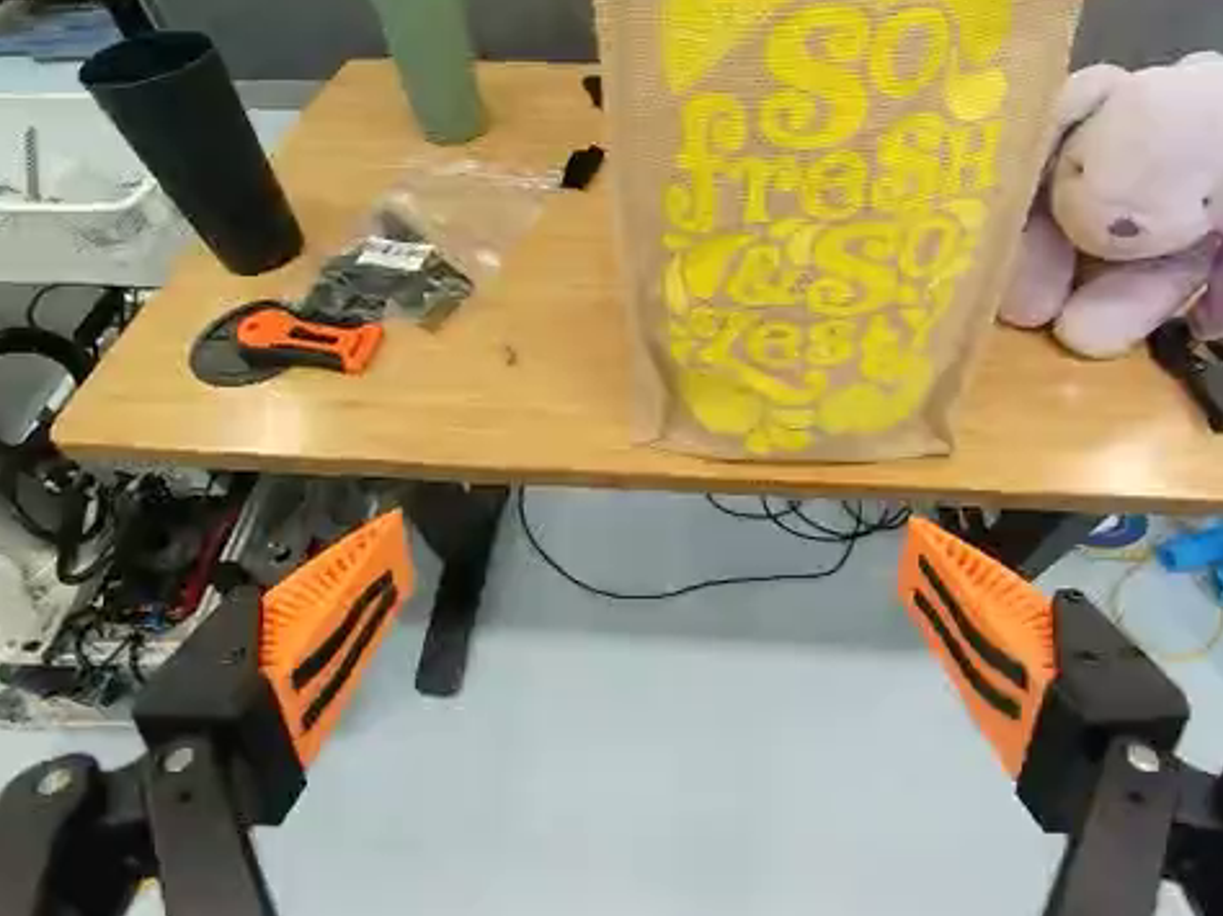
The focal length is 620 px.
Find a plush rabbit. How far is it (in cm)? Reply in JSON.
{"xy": [1172, 199], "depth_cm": 36.2}
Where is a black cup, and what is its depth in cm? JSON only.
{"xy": [199, 150], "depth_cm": 43.1}
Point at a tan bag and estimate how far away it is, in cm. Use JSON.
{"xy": [824, 150], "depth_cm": 26.2}
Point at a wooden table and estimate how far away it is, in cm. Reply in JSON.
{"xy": [553, 411], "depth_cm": 42.5}
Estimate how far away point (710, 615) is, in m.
1.010
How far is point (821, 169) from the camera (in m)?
0.268
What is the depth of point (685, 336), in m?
0.340
